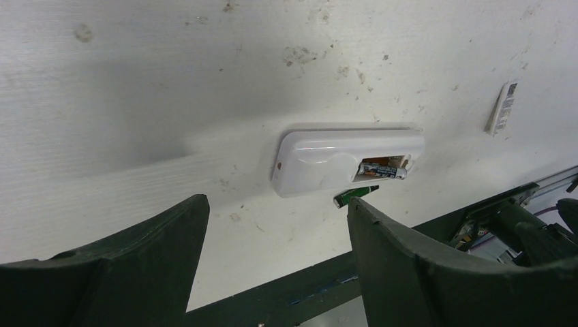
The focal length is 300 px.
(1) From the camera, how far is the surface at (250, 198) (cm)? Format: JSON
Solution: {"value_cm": 21.5}
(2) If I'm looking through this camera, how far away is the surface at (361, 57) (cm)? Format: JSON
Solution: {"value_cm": 18.5}
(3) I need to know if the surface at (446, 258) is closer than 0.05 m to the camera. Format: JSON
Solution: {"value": false}
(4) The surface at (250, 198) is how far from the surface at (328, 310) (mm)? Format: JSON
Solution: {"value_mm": 287}
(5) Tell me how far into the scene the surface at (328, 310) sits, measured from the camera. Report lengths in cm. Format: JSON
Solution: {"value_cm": 42.0}
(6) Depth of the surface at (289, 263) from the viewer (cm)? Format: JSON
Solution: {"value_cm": 29.6}
